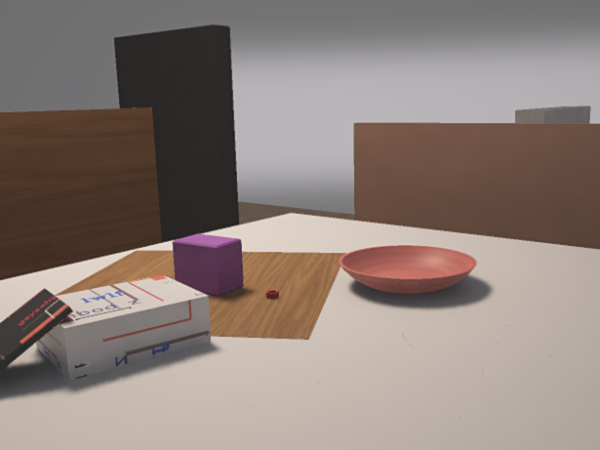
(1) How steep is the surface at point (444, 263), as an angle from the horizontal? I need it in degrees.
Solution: 40 deg
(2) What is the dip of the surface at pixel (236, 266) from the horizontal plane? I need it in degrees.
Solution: 90 deg
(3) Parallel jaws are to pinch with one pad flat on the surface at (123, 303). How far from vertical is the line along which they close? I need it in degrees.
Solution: 0 deg
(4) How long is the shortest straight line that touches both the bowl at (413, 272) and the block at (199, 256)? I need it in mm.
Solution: 84 mm
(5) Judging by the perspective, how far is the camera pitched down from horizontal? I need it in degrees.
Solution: 11 deg
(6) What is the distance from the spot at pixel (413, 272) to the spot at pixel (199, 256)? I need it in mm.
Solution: 194 mm
